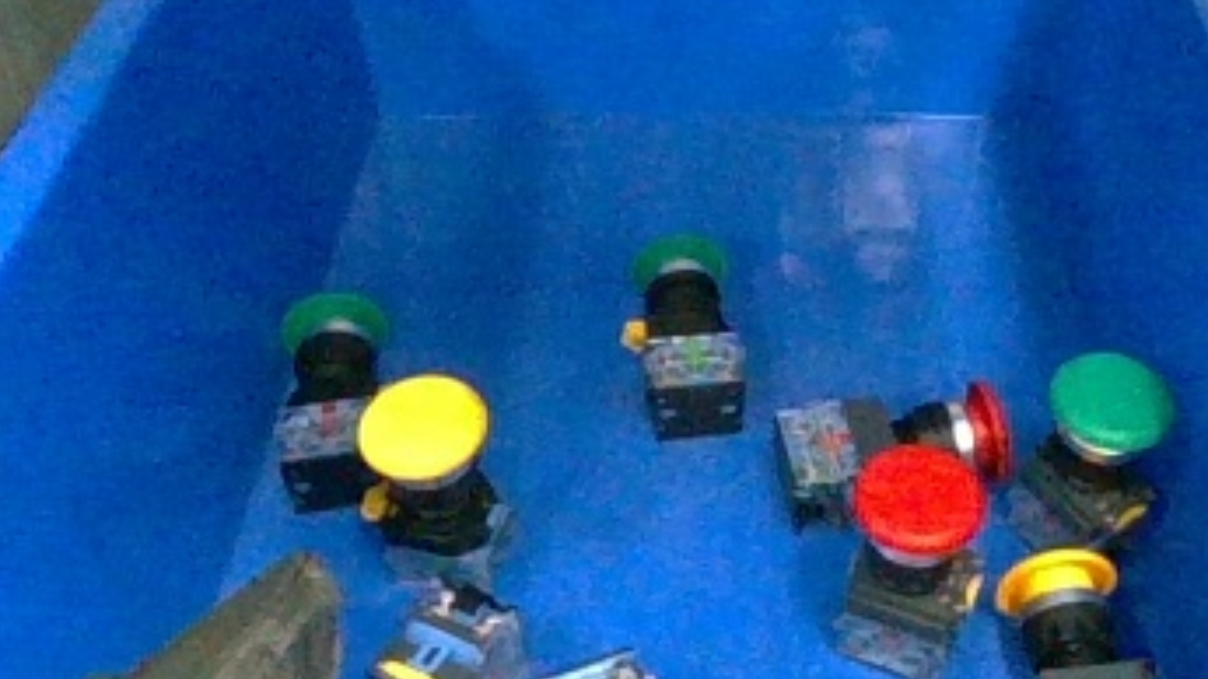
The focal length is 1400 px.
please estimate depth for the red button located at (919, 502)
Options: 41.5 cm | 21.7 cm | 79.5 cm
41.5 cm
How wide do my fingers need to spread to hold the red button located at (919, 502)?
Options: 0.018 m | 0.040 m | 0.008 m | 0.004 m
0.040 m
